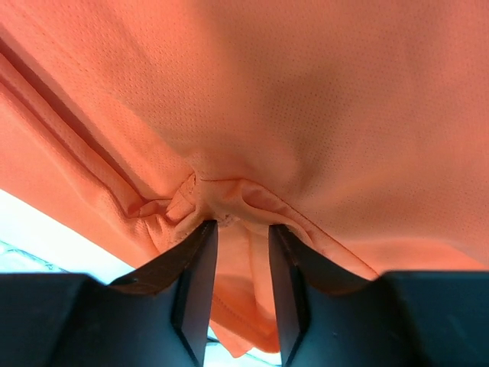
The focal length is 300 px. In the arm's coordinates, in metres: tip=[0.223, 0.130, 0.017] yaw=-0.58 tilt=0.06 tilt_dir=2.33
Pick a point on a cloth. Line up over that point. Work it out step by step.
Cloth: pixel (328, 118)
Spot straight below the gripper: (242, 221)
Gap right in the image ~ 0.032 m
Gap up in the image ~ 0.058 m
Image right, in the arm's axes = (cos(yaw), sin(yaw)) = (cos(-0.58), sin(-0.58)) = (0.836, -0.548)
Image up, in the arm's axes = (-sin(yaw), cos(yaw)) = (0.548, 0.836)
Move = gap right * image right + gap up * image up = 0.032 * (0.836, -0.548) + 0.058 * (0.548, 0.836) = (0.059, 0.031) m
Goal = tip + move = (0.223, 0.130) + (0.059, 0.031) = (0.282, 0.161) m
Length of the move = sqrt(0.059**2 + 0.031**2) = 0.067 m
Already lined up (within 0.02 m)? 0.067 >= 0.02, so no
